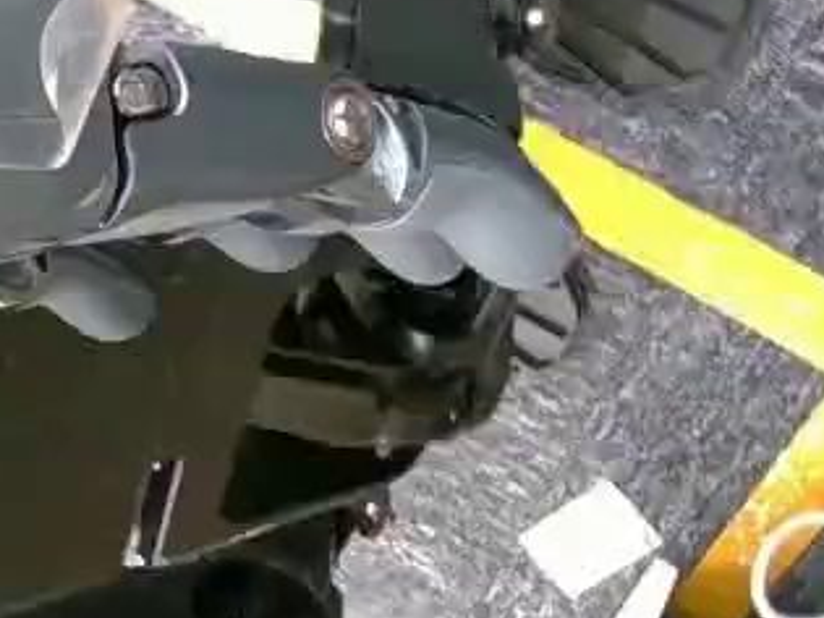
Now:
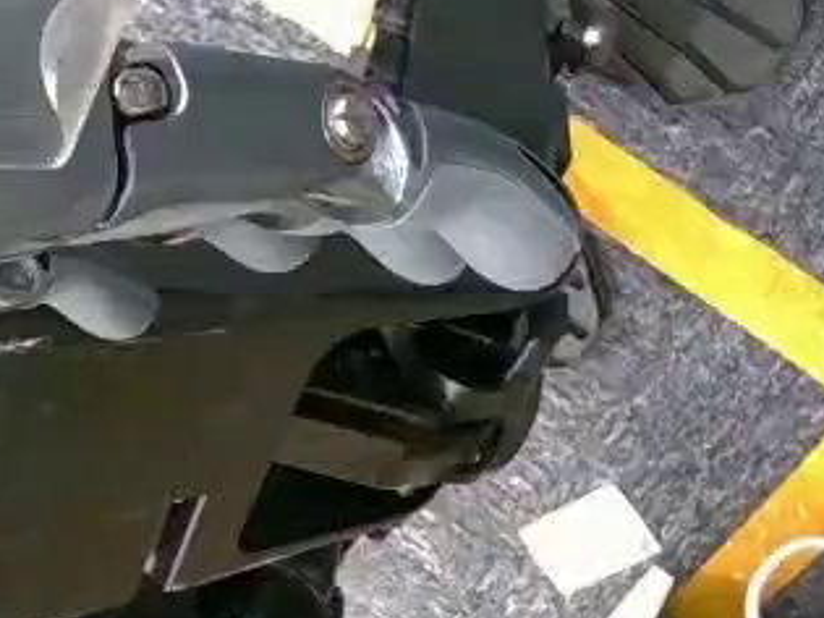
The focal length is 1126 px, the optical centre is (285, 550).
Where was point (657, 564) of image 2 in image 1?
[660, 556]
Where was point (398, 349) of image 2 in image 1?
[361, 305]
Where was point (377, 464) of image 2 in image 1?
[352, 421]
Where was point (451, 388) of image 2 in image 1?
[419, 341]
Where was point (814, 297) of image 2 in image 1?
[787, 273]
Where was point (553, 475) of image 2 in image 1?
[548, 477]
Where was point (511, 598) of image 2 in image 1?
[518, 606]
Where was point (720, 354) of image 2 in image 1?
[700, 339]
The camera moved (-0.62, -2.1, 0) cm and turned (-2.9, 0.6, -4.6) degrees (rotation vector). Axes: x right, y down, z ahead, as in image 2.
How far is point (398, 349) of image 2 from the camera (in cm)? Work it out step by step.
In image 1: (361, 305)
Lens distortion: small
Without the rotation = (361, 305) rotated by (2.9, -0.6, 4.6) degrees = (372, 251)
Disparity in y = 251 - 349 = -98 px
Pixels from centre = 251 - 550 = -299 px
Depth = (focal length * move down - pixels from centre * move ahead) / disparity = (1126 * (-2.1) - (-299) * 0) / (-98) = (-2364.6 - 0) / (-98) = -2364.6 / (-98) = 24.1 cm
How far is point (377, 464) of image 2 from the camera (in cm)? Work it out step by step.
In image 1: (352, 421)
Lens distortion: small
Without the rotation = (352, 421) rotated by (2.9, -0.6, 4.6) degrees = (353, 368)
Disparity in y = 368 - 464 = -96 px
Pixels from centre = 368 - 550 = -182 px
Depth = (focal length * move down - pixels from centre * move ahead) / disparity = (1126 * (-2.1) - (-182) * 0) / (-96) = (-2364.6 - 0) / (-96) = -2364.6 / (-96) = 24.6 cm
